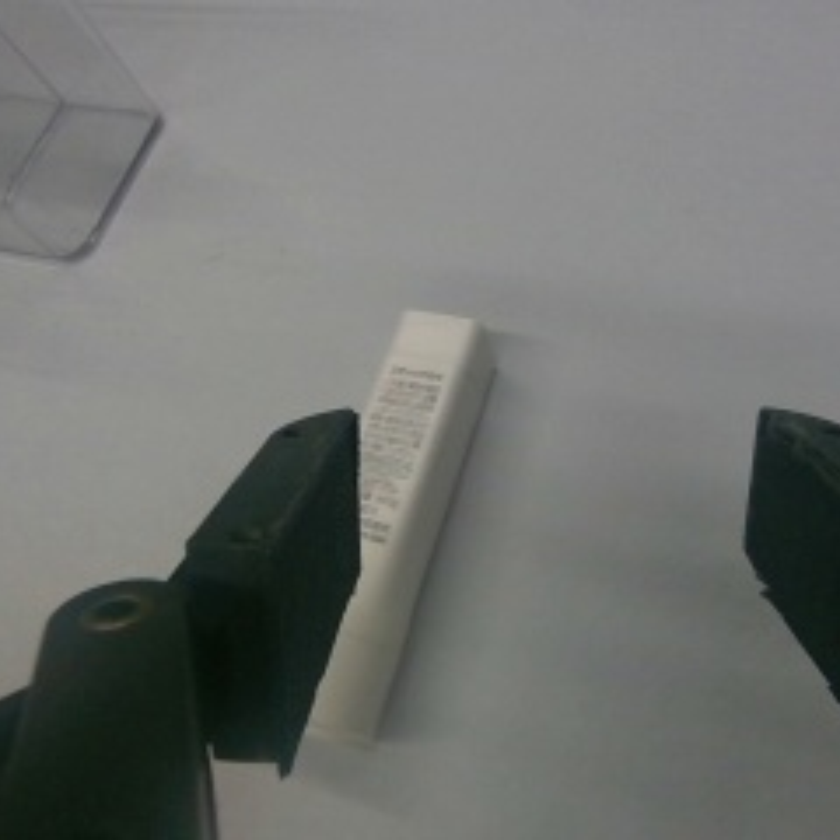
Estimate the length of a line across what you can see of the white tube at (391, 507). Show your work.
Actual size ≈ 8.6 cm
Endpoints: (317, 737), (453, 317)
Size in pixels = sqrt((453 - 317)^2 + (737 - 317)^2) = 441 px
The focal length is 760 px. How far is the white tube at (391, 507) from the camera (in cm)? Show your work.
Depth = focal length * actual size / size in pixels = 760 * 8.6 / 441 = 14.8 cm
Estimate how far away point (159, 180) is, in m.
0.23
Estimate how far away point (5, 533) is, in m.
0.19
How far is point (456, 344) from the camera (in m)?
0.16
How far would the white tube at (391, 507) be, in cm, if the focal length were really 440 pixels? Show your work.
Depth = focal length * actual size / size in pixels = 440 * 8.6 / 441 = 8.6 cm
